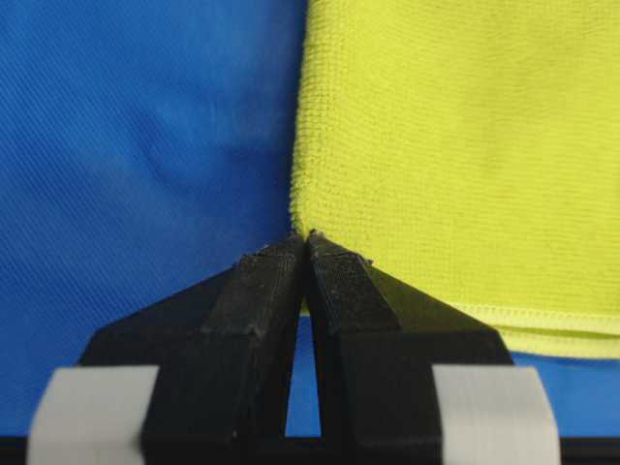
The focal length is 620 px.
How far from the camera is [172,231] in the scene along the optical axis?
0.19 meters

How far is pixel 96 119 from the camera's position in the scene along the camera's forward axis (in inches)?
7.31

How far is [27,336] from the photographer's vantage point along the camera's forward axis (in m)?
0.18

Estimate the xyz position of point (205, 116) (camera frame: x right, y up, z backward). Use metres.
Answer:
(-0.029, 0.035, -0.190)

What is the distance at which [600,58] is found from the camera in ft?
0.63

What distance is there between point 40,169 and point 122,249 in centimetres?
3.4

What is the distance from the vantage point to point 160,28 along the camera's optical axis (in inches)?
7.38

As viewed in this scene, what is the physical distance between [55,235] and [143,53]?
0.201ft

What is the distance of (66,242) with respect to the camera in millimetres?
186

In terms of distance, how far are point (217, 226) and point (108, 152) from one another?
0.130 feet

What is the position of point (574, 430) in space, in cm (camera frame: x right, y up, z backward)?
(9.3, -6.8, -20.7)

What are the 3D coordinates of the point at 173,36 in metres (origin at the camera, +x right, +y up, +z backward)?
(-0.038, 0.059, -0.188)

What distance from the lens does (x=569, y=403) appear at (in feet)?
0.68

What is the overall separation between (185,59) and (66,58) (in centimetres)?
3.5

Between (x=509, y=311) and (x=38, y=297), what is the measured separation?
14.3 cm

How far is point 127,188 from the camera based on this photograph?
18.8 centimetres

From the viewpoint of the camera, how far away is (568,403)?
0.677ft

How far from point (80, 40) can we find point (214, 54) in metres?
0.04
